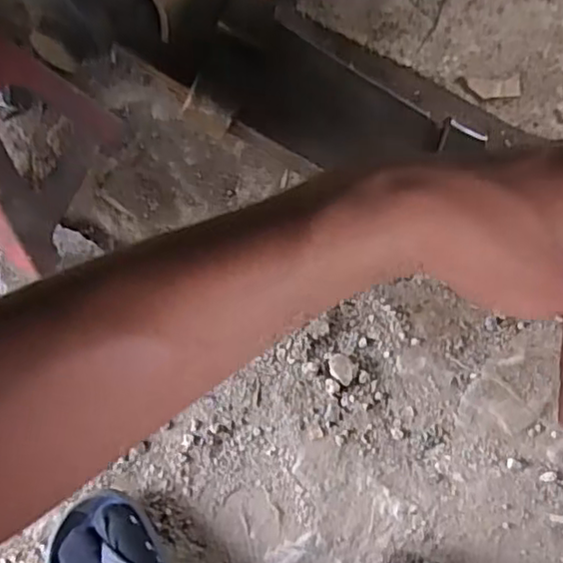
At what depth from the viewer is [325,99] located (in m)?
0.38

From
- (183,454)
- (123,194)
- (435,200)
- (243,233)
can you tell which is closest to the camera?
(243,233)

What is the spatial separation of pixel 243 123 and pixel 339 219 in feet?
0.56

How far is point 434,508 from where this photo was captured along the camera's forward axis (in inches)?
22.67

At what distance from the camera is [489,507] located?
22.75 inches

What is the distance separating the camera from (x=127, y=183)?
66.9 cm

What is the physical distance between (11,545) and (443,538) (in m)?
0.40

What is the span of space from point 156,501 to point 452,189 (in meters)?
0.47

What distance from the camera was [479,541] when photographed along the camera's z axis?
0.57m

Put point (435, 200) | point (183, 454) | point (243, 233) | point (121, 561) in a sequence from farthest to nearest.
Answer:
point (183, 454), point (121, 561), point (435, 200), point (243, 233)

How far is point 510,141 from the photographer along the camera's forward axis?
2.303 ft

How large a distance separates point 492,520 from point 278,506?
0.654 ft

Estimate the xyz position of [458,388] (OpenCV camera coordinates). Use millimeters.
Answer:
(168, 102, 604)

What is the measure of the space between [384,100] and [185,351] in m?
0.25

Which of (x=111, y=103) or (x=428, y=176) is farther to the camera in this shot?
(x=111, y=103)

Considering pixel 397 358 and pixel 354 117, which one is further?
pixel 397 358

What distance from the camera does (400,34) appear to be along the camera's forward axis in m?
0.73

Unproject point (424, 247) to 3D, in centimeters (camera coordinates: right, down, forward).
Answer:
(4.8, -1.1, 22.0)

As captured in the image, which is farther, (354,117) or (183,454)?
(183,454)

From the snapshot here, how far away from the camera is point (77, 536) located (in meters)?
0.55

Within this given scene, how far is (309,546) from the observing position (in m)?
0.57

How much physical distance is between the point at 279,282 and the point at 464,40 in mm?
621

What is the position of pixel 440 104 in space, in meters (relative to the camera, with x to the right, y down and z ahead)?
(0.166, -0.180, 0.707)
